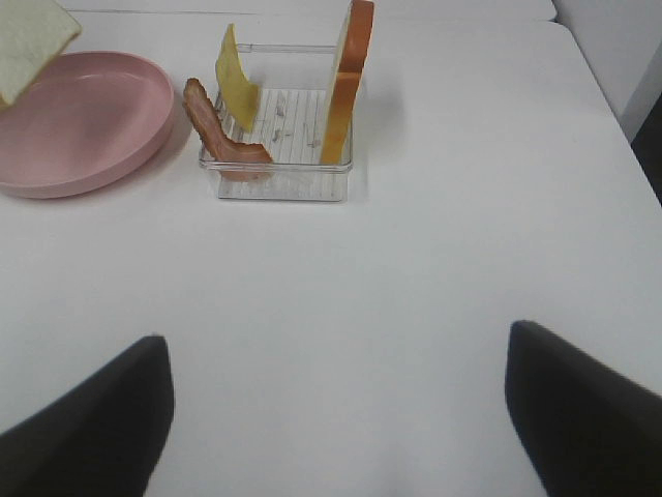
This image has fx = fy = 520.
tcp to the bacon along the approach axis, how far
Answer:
353 mm
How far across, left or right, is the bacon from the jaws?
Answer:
left: 88 mm
